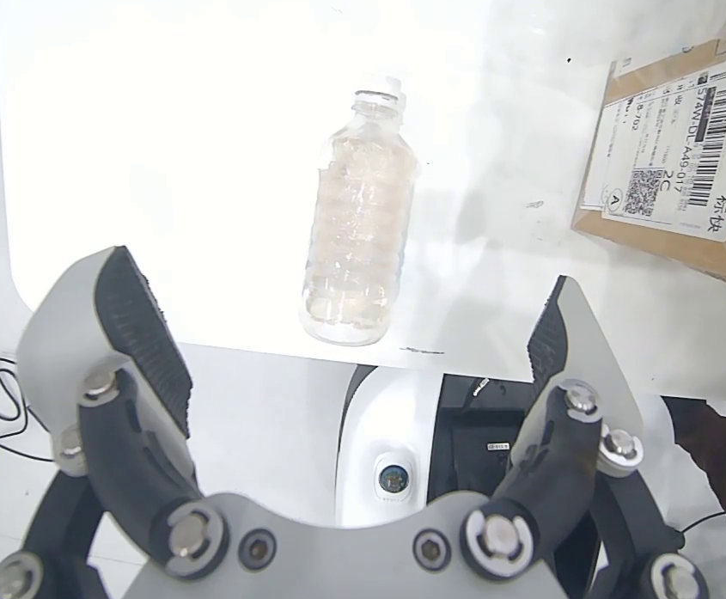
Question: Determine whether the point at (x=5, y=394) is positioned farther from the camera than the point at (x=39, y=228). True or false?
Answer: true

Question: Camera distance of the point at (x=168, y=316)? Measure in centimetres.
Answer: Somewhere near 34.4 centimeters.

Question: Along the viewing direction, how far away is the point at (x=369, y=247)? Measure in centimetres.
Answer: The depth is 27.6 centimeters.

Question: Estimate the camera's range to the point at (x=388, y=291). Measure in centimetres.
Answer: 30.4 centimeters from the camera.

Question: What's the z-distance of the point at (x=289, y=380) from the camera? Measure in centimetres.
Answer: Estimated at 105.9 centimeters.

Question: What depth does the camera see the point at (x=69, y=172) at? Measure in centimetres.
Answer: Approximately 31.0 centimeters.

